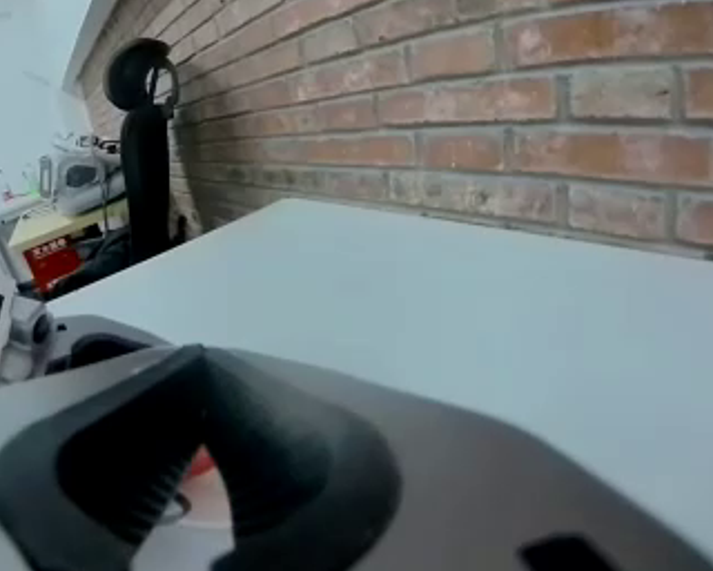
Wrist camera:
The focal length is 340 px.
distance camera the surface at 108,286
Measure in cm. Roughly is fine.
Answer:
41 cm.
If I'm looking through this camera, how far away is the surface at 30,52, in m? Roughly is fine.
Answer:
It's about 1.05 m away.
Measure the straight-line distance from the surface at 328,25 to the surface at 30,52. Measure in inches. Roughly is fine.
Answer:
~88 in
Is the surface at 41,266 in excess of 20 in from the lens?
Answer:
yes
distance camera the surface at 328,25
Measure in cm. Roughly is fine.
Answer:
The camera is 40 cm from the surface at 328,25.
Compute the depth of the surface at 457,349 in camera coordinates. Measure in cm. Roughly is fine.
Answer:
I'd say 30 cm.
